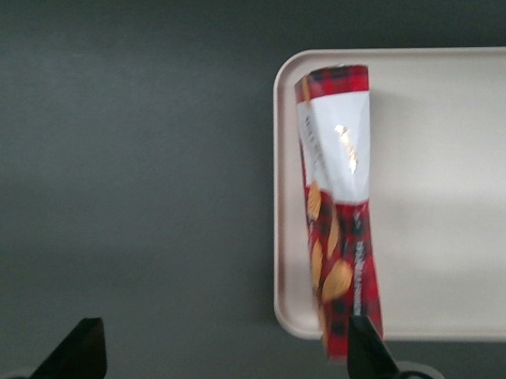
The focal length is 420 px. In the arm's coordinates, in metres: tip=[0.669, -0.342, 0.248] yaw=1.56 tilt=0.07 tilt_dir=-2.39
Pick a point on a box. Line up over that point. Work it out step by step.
Box: pixel (336, 204)
Going straight down, the gripper lands at: (250, 214)
Gap right in the image ≈ 0.063 m
Gap up in the image ≈ 0.028 m
Image right, in the arm's axes = (cos(yaw), sin(yaw)) = (cos(1.56), sin(1.56)) = (0.011, 1.000)
Image up, in the arm's axes = (-sin(yaw), cos(yaw)) = (-1.000, 0.011)
Move = gap right × image right + gap up × image up = 0.063 × (0.011, 1.000) + 0.028 × (-1.000, 0.011) = (-0.027, 0.063) m
Target = tip + move = (0.669, -0.342) + (-0.027, 0.063) = (0.642, -0.279) m
Length of the move = √((-0.027)² + 0.063²) = 0.069 m
Lined up to begin with (within 0.02 m)? 0.069 ≥ 0.02, so no
